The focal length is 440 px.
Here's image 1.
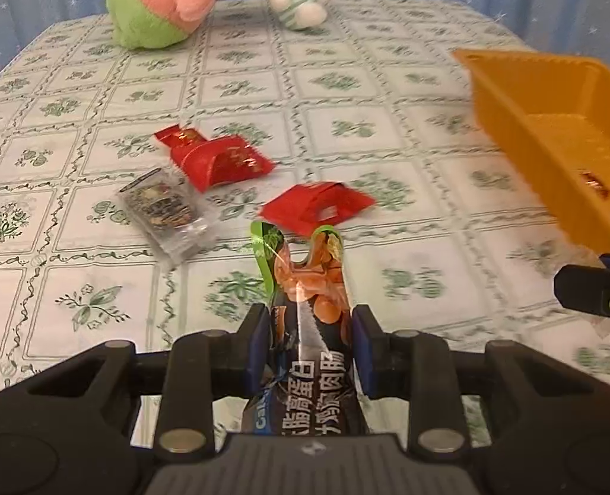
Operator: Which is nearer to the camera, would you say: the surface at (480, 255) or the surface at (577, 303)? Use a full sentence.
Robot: Comparing the surface at (480, 255) and the surface at (577, 303), the smaller distance from the camera belongs to the surface at (577, 303).
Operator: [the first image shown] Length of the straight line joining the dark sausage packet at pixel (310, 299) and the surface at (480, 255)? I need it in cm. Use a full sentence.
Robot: Measured point to point, the dark sausage packet at pixel (310, 299) and the surface at (480, 255) are 18.0 cm apart.
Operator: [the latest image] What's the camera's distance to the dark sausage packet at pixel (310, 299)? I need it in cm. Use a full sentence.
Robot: The estimated depth of the dark sausage packet at pixel (310, 299) from the camera is 14.4 cm.
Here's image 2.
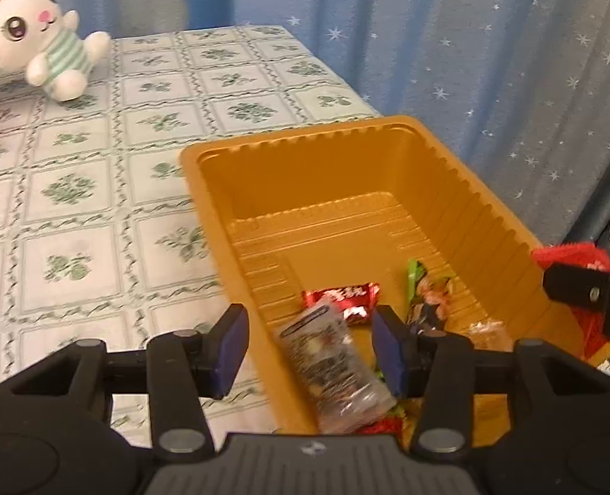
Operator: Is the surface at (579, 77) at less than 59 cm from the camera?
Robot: No
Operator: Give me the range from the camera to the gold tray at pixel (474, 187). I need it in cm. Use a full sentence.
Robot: The z-distance from the camera to the gold tray at pixel (474, 187) is 32.2 cm.
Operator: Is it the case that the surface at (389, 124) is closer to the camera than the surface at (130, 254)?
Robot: No
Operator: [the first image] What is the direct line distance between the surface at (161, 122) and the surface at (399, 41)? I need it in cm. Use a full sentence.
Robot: In the real scene, the surface at (161, 122) and the surface at (399, 41) are separated by 33.2 cm, point to point.
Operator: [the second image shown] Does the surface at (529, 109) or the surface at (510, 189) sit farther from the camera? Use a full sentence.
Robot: Of the surface at (529, 109) and the surface at (510, 189), the one farther from the camera is the surface at (510, 189).
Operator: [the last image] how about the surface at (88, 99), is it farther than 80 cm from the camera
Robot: No
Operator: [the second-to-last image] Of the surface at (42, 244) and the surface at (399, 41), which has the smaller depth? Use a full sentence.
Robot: Between the surface at (42, 244) and the surface at (399, 41), the one more in the foreground is the surface at (42, 244).
